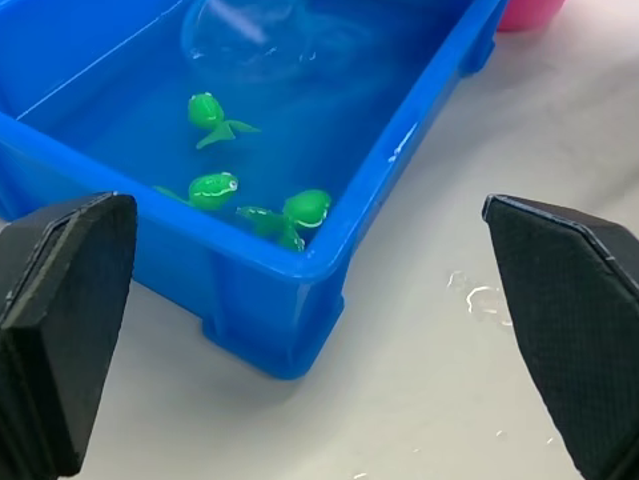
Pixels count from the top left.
The point at (482, 179) has a depth from the camera of 29.0 cm.
With the point at (571, 395) set to zero depth, the point at (378, 454) sits at 12.0 cm.
Measured from the camera, the farther of the point at (43, 215) and the point at (39, 15) is the point at (39, 15).
The point at (201, 139) lies at roughly 25.8 cm from the camera.
The distance between the camera and the point at (61, 3) comes out to 23.5 cm.
A straight line from the point at (482, 179) to the point at (39, 15) would be 23.5 cm long.
